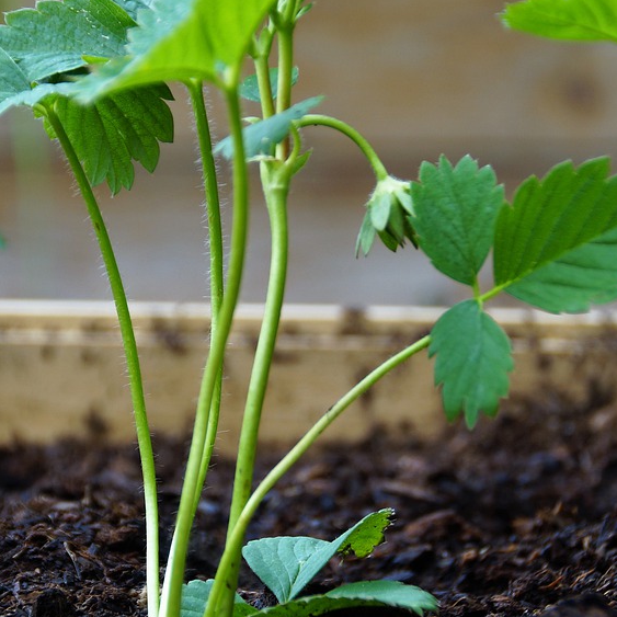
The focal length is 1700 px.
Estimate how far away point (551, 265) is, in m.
0.303
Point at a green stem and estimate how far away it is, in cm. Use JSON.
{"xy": [204, 407], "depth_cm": 29.2}
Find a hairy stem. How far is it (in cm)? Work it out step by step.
Location: (128, 354)
Edge pixels: (48, 111), (157, 615)
Apparent span = √((157 - 48)² + (615 - 111)²) = 516 px
True span ≈ 9.5 cm
Distance from the camera = focal length · true span / apparent span = 1700 · 9.5 / 516 = 31.3 cm
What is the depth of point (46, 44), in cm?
30.6
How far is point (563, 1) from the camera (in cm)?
32.7
